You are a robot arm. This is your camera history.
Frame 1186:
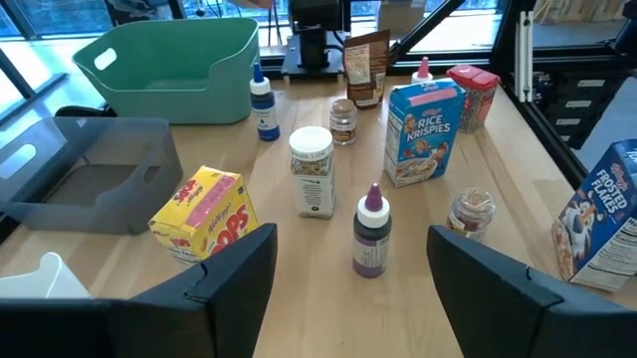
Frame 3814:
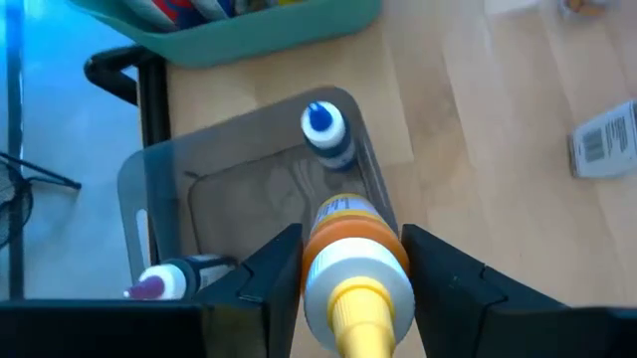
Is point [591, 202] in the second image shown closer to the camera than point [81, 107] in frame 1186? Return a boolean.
true
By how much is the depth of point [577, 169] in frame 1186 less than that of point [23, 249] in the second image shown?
35.7 in
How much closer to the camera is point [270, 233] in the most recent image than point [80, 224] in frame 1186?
3.0 in
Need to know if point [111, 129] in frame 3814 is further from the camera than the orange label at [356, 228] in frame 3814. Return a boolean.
true
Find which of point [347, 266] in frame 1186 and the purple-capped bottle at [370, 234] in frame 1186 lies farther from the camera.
point [347, 266] in frame 1186
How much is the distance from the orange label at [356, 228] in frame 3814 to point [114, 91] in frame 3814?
approximately 15.0 in
